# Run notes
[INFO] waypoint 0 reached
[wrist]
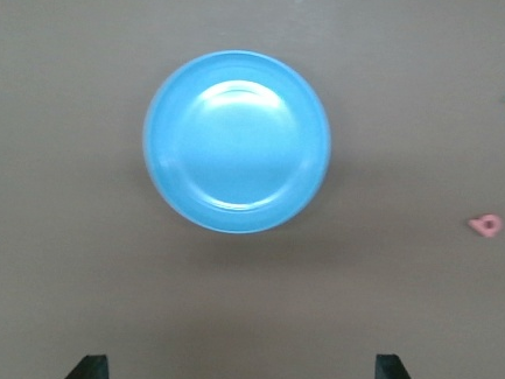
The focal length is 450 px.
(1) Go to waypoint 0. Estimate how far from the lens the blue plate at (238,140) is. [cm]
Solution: Around 51.0 cm.
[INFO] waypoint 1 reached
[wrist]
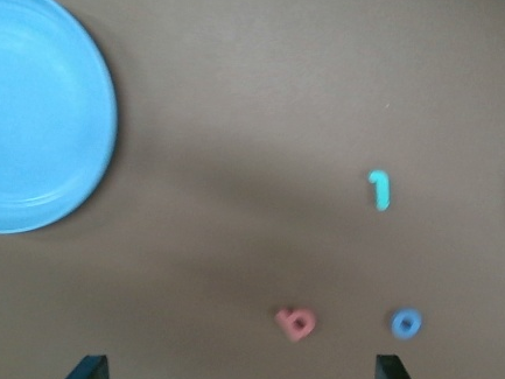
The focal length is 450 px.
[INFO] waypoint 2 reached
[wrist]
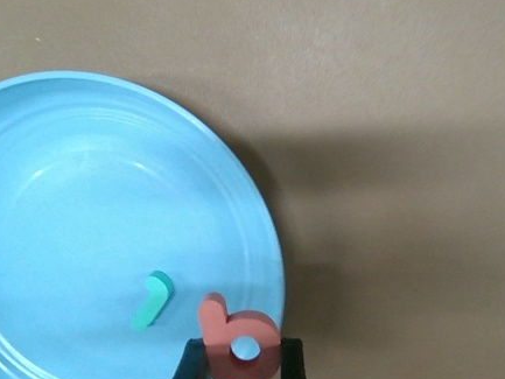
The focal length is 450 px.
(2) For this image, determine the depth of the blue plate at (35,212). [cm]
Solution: Around 24.2 cm.
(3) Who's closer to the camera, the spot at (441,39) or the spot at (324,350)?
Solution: The spot at (441,39).
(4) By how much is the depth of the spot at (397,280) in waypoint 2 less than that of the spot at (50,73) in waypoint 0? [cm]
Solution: 28.1 cm.
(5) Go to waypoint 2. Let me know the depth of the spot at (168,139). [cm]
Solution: Around 22.2 cm.
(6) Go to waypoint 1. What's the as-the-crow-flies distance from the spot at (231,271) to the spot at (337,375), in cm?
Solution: Around 14.0 cm.
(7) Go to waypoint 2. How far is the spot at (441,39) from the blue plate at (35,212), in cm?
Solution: Around 22.0 cm.
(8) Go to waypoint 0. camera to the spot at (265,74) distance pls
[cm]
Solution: Around 49.1 cm.
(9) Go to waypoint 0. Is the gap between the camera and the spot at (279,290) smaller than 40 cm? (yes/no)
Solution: No.
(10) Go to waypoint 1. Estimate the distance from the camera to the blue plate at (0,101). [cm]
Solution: Around 37.5 cm.
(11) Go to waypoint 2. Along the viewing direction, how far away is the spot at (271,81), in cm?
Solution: Around 21.9 cm.
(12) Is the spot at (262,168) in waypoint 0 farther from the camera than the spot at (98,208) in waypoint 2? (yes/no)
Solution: Yes.
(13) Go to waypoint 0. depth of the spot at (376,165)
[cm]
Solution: Around 51.4 cm.
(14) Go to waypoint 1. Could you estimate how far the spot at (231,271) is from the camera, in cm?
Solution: Around 39.9 cm.
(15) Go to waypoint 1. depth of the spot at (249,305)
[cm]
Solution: Around 40.4 cm.
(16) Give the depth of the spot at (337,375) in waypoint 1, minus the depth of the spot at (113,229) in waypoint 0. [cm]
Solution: -12.7 cm.
